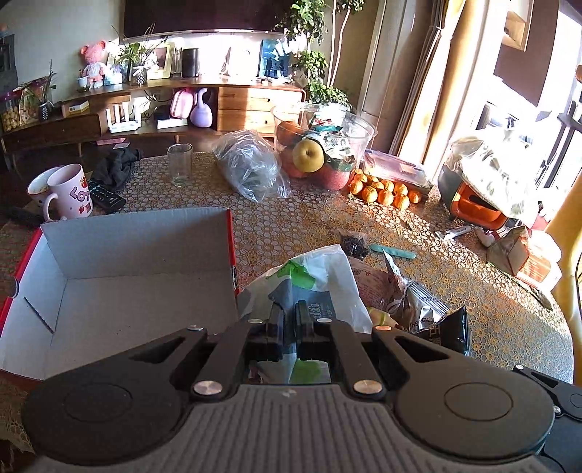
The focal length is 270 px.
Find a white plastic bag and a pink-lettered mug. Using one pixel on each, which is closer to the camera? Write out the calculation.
White plastic bag: pixel (249, 165), depth ≈ 48.2 cm
Pink-lettered mug: pixel (67, 184), depth ≈ 35.4 cm
Comparison: 35.4 < 48.2
Closer: pink-lettered mug
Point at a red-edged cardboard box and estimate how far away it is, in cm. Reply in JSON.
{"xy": [106, 285], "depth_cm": 32.6}
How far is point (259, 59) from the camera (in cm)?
151.1
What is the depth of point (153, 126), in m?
1.542
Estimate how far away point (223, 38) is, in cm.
137.8
